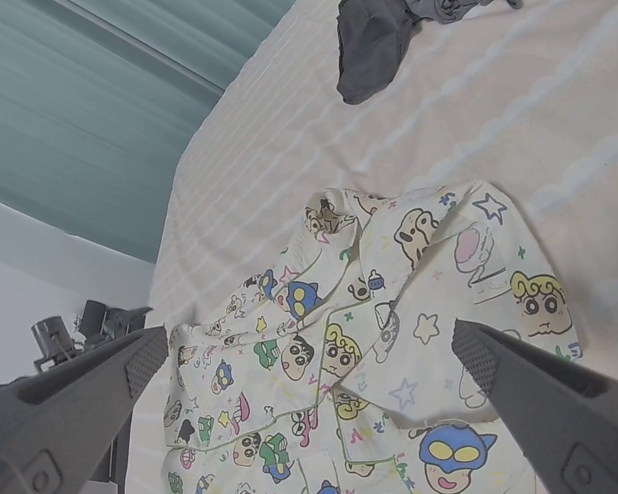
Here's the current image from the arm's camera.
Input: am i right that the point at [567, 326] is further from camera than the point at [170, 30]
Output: no
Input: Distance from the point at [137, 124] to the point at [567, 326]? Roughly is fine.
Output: Taking depth into account, the point at [567, 326] and the point at [137, 124] are 183 cm apart.
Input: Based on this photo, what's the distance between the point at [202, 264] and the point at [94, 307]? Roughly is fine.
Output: The Euclidean distance from the point at [202, 264] to the point at [94, 307] measures 189 cm.
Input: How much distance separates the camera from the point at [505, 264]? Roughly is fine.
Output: The estimated depth of the point at [505, 264] from the camera is 19 cm.
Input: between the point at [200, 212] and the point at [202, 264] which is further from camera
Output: Between the point at [200, 212] and the point at [202, 264], the more distant from the lens is the point at [200, 212].
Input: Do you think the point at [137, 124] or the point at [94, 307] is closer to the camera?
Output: Of the point at [94, 307] and the point at [137, 124], the one nearer the lens is the point at [137, 124].
